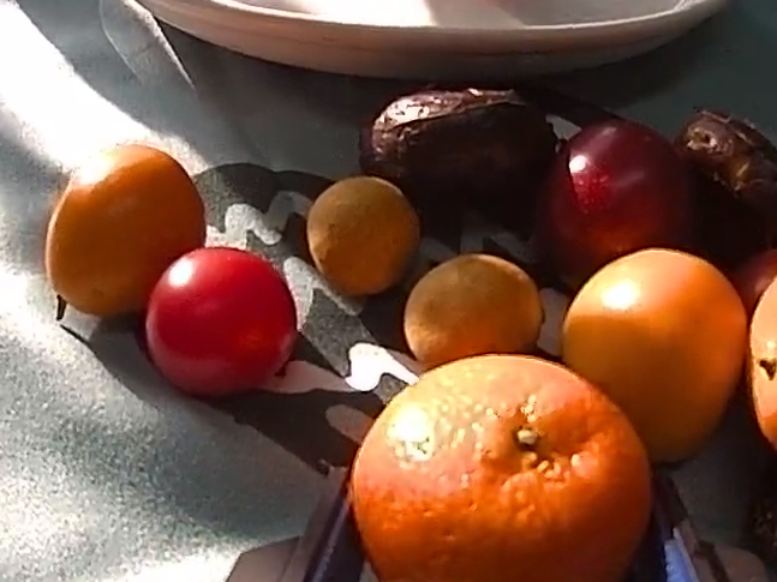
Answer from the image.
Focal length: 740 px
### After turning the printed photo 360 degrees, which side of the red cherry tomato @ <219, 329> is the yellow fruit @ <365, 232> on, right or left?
Right

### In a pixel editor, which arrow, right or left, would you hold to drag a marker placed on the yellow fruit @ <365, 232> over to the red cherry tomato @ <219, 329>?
Left

